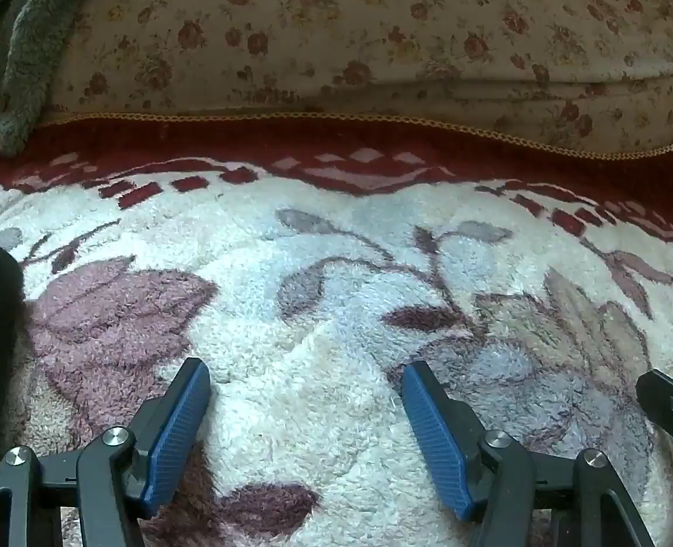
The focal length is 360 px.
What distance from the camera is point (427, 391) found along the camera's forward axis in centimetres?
9.9

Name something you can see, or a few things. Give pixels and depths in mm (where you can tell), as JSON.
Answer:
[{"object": "grey-green towel", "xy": [21, 9]}, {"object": "white fluffy blanket", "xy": [339, 308], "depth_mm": 141}, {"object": "floral duvet", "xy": [367, 3], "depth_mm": 259}]

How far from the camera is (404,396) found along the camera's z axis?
0.371ft

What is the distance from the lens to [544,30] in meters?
0.260

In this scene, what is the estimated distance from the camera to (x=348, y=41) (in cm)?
27.1

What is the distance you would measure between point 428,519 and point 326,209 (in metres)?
0.154

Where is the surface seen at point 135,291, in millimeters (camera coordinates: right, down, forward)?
(-86, 8, 139)

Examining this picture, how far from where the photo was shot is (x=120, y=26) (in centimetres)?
25.5

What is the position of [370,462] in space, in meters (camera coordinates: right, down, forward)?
(0.011, 0.057, 0.098)

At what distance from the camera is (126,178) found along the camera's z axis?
218mm

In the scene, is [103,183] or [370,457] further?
[103,183]

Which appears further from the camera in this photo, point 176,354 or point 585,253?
point 585,253

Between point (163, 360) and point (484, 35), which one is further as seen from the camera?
point (484, 35)

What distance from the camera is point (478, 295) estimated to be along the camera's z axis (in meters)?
0.143

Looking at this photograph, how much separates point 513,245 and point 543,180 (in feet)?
0.427

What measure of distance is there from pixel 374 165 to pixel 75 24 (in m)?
0.369

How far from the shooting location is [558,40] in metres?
0.261

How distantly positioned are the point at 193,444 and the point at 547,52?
41.2 centimetres
